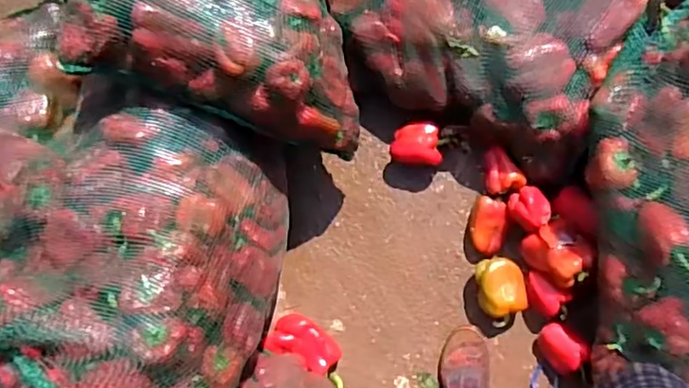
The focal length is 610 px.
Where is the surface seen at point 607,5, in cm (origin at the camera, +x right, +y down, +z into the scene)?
(42.2, -30.3, 93.8)

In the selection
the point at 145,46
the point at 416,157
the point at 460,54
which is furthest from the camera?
the point at 416,157

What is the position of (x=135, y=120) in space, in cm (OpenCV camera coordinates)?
(-32.7, -11.7, 96.4)

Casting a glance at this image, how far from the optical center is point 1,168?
3.616ft

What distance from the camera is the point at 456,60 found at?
103.0 centimetres

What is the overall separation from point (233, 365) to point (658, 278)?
657 mm

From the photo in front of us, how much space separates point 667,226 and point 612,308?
0.624 feet

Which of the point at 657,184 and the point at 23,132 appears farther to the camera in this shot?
the point at 23,132

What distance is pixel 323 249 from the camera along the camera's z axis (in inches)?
48.20

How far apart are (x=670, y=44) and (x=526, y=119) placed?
0.799ft

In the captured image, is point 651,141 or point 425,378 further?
point 425,378

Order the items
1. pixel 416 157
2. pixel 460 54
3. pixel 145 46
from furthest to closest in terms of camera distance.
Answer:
pixel 416 157, pixel 460 54, pixel 145 46

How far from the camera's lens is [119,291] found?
0.85m

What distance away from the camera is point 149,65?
2.945ft

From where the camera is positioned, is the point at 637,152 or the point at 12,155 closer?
the point at 637,152

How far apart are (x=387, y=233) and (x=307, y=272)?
176 mm

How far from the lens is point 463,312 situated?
46.12 inches

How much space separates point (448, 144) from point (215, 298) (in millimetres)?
531

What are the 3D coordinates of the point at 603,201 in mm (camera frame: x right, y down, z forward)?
(415, 11, 955)

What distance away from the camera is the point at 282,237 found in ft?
3.60

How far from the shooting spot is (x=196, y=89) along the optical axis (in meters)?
0.92

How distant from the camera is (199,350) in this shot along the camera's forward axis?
0.88m

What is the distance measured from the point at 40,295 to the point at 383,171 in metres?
0.63
